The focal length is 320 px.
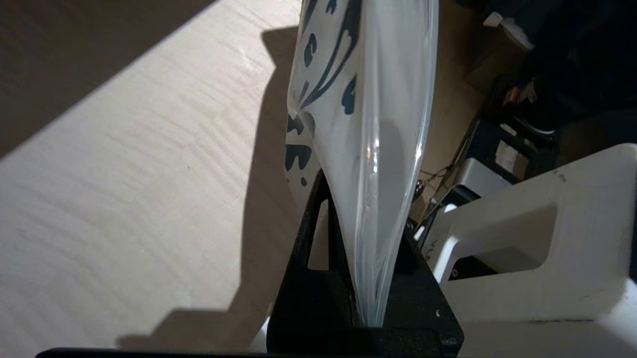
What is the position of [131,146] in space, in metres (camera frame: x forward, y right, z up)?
(0.237, -0.138, 0.028)

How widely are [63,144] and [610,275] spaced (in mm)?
353

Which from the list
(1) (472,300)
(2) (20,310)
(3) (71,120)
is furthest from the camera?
(1) (472,300)

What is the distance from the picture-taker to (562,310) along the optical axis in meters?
0.194

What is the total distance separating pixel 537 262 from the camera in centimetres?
33.5

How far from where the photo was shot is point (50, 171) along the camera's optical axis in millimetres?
215

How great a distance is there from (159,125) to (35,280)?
0.127 metres

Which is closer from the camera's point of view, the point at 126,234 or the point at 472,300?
the point at 126,234

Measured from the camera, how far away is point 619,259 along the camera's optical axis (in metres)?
0.182

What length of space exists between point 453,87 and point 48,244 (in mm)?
1537

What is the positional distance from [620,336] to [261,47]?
328 millimetres

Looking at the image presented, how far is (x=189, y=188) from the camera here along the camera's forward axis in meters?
0.241

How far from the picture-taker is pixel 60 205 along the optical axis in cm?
21.1

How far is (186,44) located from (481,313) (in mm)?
331

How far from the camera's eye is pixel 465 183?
448 mm

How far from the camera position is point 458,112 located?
1.416m

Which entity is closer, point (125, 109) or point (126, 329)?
point (126, 329)

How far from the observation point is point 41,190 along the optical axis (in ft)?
0.688

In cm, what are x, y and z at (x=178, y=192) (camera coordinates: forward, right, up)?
(23.7, -10.3, -0.5)

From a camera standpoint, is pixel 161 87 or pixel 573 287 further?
pixel 161 87

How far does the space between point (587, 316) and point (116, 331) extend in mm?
278

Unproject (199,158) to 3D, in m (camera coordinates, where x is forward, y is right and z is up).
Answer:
(0.250, -0.093, 0.021)

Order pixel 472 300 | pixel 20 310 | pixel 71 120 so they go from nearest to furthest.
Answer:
pixel 20 310 → pixel 71 120 → pixel 472 300
